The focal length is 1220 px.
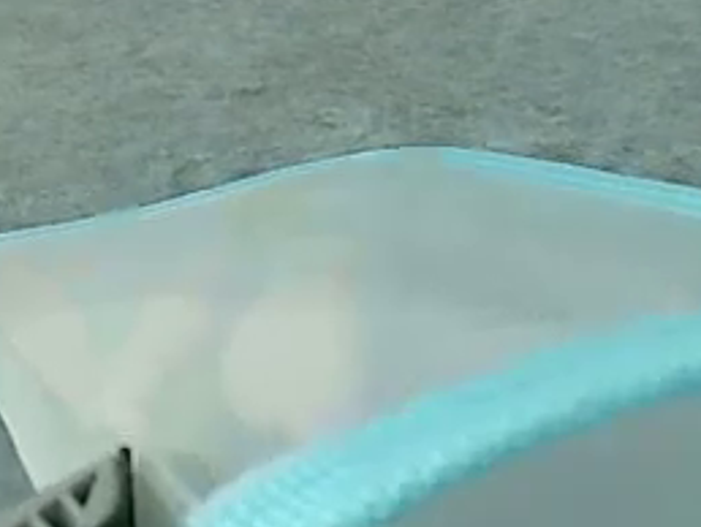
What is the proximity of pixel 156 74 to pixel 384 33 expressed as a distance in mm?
72

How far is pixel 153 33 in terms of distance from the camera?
1.311 feet

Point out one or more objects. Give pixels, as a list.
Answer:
- pouch (487, 308)

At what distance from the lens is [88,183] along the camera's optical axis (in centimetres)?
34.4

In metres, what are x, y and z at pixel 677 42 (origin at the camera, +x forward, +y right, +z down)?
(0.360, 0.093, -0.063)

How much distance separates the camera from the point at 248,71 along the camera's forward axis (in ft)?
1.234

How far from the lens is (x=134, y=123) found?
1.191 feet

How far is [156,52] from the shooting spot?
0.391m

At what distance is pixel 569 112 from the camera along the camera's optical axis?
0.341m

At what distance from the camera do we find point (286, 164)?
33.9cm

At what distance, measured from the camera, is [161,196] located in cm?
33.5

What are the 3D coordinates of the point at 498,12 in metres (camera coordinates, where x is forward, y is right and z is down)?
(0.383, 0.045, -0.077)
